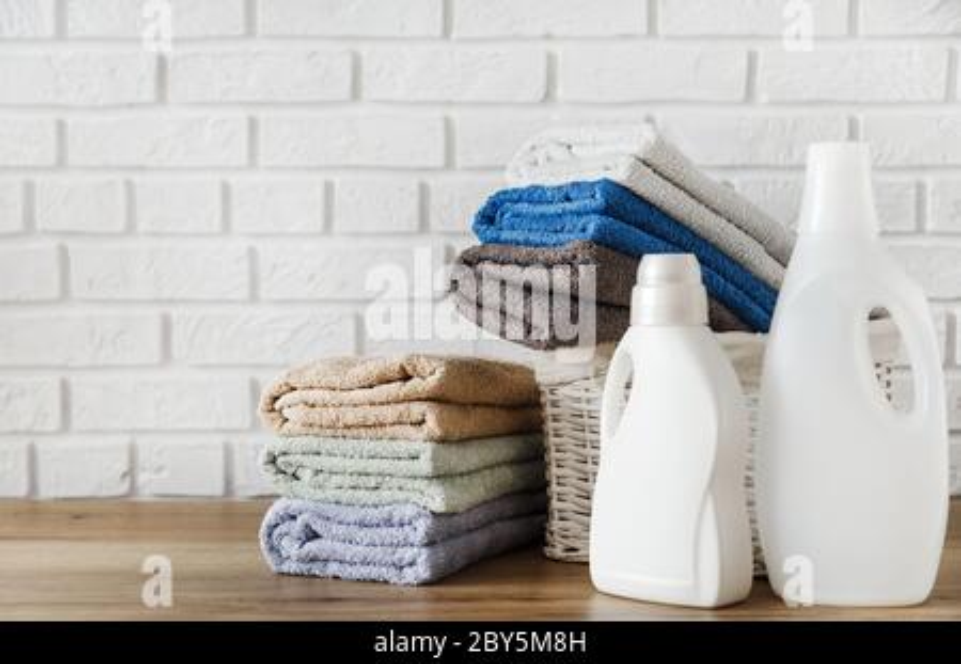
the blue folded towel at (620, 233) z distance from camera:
5.5 ft
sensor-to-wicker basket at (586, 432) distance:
5.6 ft
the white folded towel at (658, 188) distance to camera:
5.5 ft
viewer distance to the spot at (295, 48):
6.9 ft
